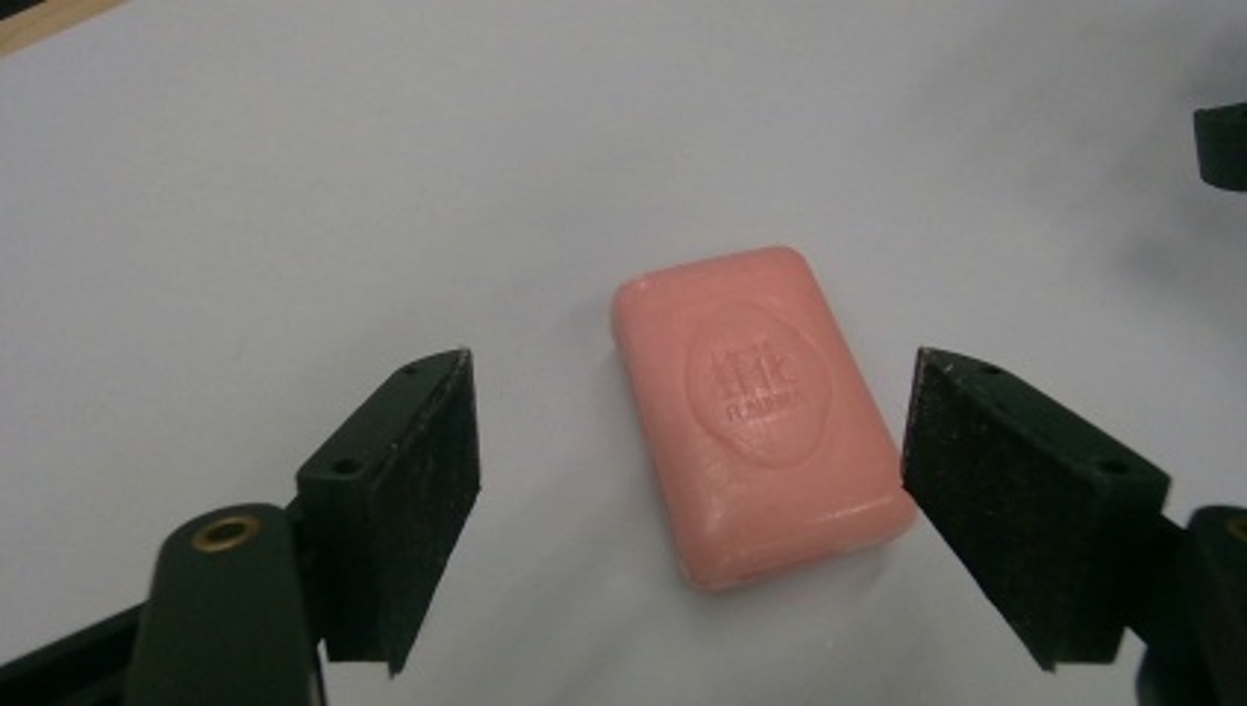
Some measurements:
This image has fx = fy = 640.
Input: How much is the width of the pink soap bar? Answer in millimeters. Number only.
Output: 51
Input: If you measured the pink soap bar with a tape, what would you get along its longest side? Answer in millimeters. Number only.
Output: 75
